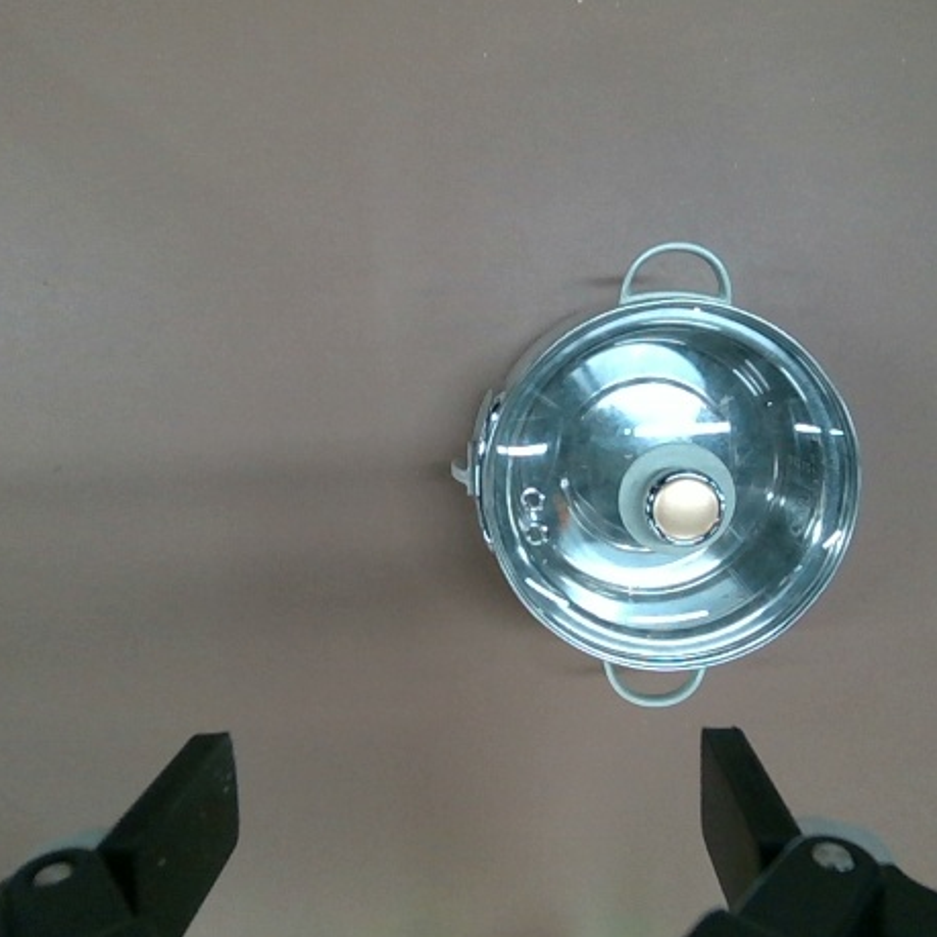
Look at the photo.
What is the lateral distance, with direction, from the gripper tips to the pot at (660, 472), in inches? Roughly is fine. For the pot at (660, 472): 4 in to the right.
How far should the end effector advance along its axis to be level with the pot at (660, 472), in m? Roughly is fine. About 0.31 m, forward only.
